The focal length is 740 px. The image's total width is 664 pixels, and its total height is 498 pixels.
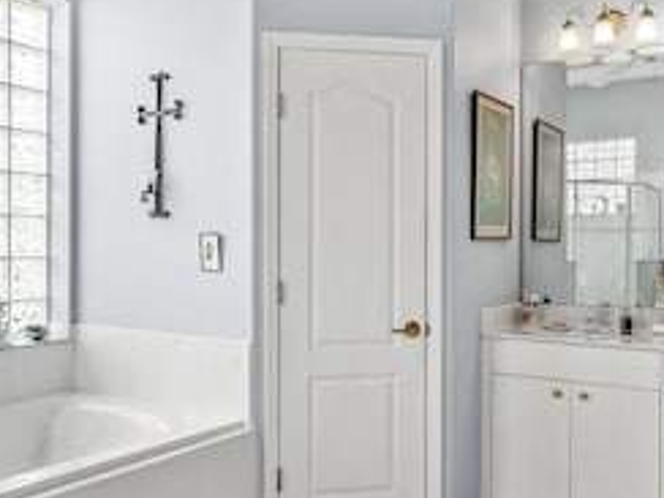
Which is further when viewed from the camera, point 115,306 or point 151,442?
point 115,306

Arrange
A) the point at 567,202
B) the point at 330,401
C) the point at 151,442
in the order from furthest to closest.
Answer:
the point at 567,202, the point at 330,401, the point at 151,442

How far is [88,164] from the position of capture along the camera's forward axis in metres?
3.43

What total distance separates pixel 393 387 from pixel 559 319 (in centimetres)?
100

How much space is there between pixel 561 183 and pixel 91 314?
2314 mm

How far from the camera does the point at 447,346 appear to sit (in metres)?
3.06

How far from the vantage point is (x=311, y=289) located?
298 centimetres

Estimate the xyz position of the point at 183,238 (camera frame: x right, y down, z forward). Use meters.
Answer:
(-0.63, -0.04, 3.10)

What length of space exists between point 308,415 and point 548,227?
1.53 m

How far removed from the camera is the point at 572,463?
10.2ft

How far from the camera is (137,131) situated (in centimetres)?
325

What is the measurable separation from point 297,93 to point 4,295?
1.67 m

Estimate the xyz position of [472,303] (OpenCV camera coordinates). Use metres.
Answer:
(0.60, 0.24, 3.26)

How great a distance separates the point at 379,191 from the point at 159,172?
94 centimetres

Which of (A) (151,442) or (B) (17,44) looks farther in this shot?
(B) (17,44)

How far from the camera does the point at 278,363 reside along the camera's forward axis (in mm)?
2933

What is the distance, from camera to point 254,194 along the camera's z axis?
2.90 metres

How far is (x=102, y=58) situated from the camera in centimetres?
338

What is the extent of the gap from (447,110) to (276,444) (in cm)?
152

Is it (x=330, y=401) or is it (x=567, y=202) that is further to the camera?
(x=567, y=202)

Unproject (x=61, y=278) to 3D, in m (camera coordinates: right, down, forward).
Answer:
(-1.30, 0.14, 3.50)

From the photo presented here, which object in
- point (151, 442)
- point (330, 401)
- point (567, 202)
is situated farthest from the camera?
point (567, 202)

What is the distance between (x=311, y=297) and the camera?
298cm
